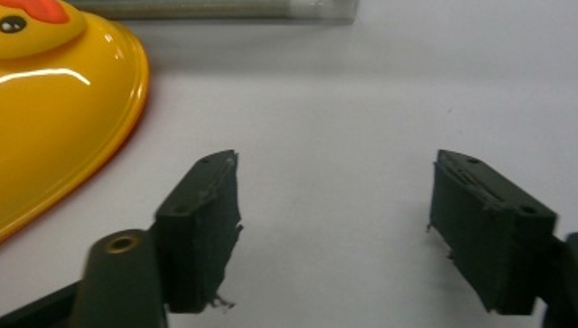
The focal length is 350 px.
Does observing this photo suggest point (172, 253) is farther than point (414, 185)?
No

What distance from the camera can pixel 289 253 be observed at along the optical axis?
0.396ft

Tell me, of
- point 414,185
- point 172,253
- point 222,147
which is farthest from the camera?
point 222,147

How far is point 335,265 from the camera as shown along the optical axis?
0.380 ft

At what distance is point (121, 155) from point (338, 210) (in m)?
0.100

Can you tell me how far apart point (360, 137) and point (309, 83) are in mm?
39

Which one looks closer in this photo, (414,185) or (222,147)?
(414,185)

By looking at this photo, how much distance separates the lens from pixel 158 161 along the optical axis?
0.152 m

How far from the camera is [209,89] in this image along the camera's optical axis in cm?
17.0

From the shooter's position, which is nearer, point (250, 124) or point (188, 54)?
point (250, 124)

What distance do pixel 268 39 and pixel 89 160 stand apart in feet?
0.338

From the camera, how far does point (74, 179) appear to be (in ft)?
0.475

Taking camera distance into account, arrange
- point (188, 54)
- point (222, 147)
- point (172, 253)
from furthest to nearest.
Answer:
point (188, 54), point (222, 147), point (172, 253)

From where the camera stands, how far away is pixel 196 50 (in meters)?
0.188

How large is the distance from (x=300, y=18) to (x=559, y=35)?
0.409 ft

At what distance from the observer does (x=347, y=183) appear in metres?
0.130

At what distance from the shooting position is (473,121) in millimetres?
135

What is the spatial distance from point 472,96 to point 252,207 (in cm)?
10.2

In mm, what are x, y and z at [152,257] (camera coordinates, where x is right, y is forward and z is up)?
(-25, 64, -17)

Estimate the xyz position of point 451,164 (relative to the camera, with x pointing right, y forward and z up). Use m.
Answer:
(0.041, 0.086, 0.000)

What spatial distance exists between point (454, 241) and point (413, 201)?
40 mm

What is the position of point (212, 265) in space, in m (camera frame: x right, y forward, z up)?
(-0.017, 0.078, -0.022)

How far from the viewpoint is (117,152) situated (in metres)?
0.159
